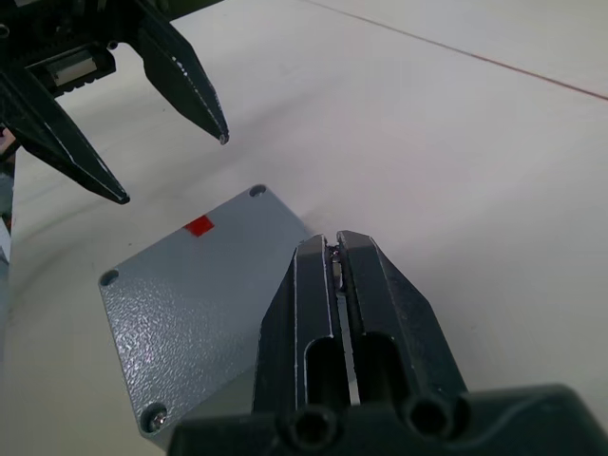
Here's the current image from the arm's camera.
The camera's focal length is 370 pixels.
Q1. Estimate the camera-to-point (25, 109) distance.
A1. 12 cm

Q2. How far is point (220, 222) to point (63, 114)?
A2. 7 cm

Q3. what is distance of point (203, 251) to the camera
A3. 14 cm

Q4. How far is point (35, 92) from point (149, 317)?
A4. 9 cm

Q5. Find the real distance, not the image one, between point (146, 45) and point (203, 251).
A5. 9 cm

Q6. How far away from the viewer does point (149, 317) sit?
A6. 13 cm

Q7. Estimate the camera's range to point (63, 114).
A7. 12 cm

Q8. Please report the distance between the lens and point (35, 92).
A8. 12 cm

